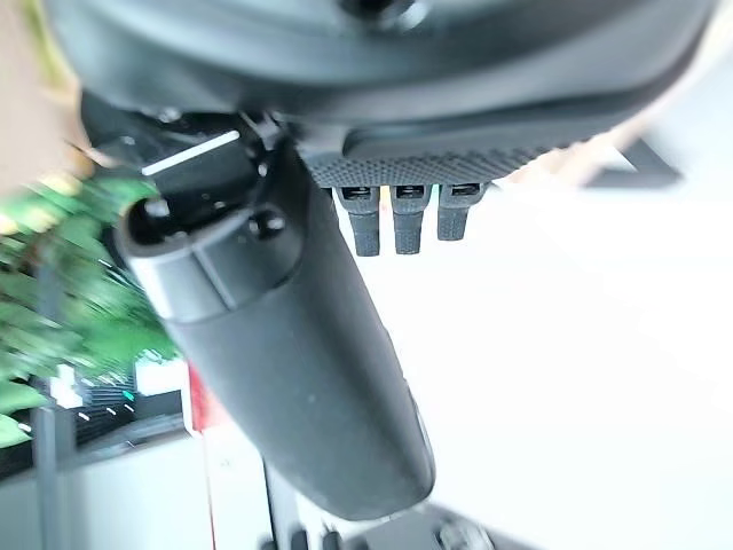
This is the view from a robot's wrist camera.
(1) Does the gap between the lens and point (203, 108) exceed 0.03 metres? Write 1 for yes and 0 for no.
Solution: 1
(2) Work out how far point (480, 155) is from the camera's viewpoint. Roughly is fine.
Solution: 0.08 metres.
(3) Camera distance of point (403, 33)? Roughly is fine.
Solution: 0.05 metres.
(4) How far does point (403, 33) sit from point (556, 464)? Roughly is fine.
Solution: 1.01 metres.
(5) which is nearer, point (33, 135) or point (94, 143)
Solution: Point (94, 143).
(6) Judging by depth only, is point (556, 464) nearer to the viewer than point (288, 337)? Write 1 for yes and 0 for no.
Solution: 0
